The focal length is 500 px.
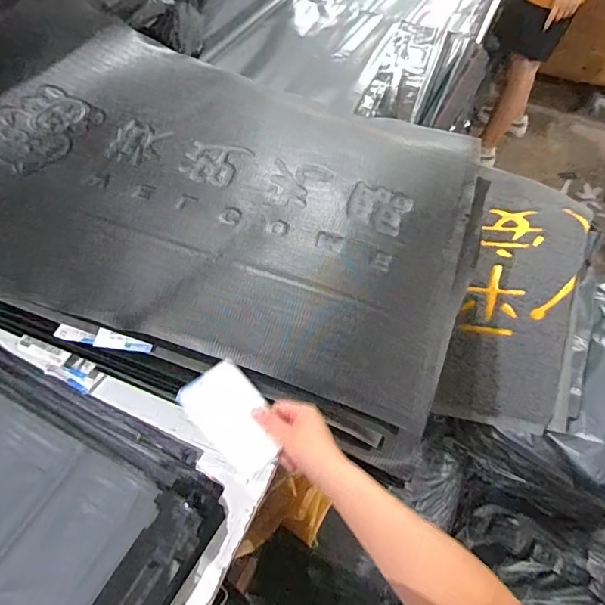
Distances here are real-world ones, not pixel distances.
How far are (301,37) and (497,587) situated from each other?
1.234 m

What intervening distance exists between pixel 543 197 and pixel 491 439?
1.879 feet

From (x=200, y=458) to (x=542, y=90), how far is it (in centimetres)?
238.8

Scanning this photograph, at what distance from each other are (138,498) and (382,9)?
134.1 cm

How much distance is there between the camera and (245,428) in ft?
1.910

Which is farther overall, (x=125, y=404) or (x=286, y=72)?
(x=286, y=72)

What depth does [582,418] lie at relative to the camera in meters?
0.939

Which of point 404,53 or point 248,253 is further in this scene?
point 404,53

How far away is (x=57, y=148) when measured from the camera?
2.721 ft

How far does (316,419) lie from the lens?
57.9cm

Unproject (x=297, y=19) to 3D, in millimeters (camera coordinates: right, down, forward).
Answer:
(-13, -733, 1298)

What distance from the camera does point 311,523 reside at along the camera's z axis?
0.912m

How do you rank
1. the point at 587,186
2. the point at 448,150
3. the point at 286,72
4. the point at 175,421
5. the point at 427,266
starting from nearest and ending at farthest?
the point at 175,421
the point at 427,266
the point at 448,150
the point at 286,72
the point at 587,186

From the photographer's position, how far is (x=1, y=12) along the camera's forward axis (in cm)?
84.2

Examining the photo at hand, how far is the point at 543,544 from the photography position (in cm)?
114.0

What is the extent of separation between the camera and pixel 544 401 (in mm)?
923

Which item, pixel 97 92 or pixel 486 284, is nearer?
pixel 97 92

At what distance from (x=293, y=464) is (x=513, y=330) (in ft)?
1.918

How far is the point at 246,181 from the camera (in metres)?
0.797

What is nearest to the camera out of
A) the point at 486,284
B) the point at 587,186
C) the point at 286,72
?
the point at 486,284

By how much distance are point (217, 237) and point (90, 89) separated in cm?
42.0

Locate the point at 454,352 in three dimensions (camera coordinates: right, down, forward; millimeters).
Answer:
(306, 101, 1010)

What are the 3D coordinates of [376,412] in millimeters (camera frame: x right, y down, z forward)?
(94, 139, 635)
